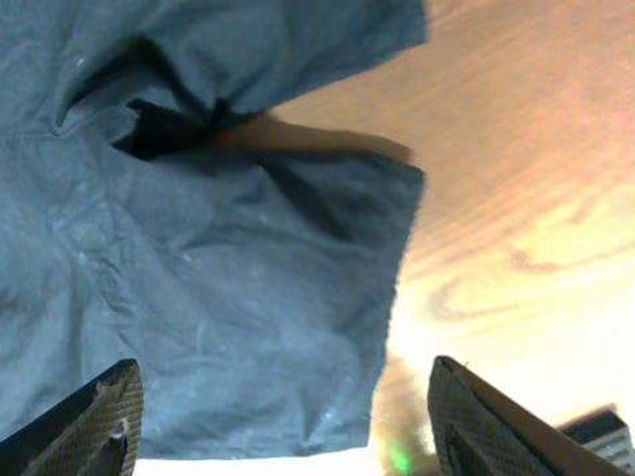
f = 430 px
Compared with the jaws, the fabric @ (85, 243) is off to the left.
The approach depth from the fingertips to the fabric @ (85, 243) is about 19 centimeters.
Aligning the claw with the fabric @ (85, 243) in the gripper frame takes 14 centimeters left and 6 centimeters down.
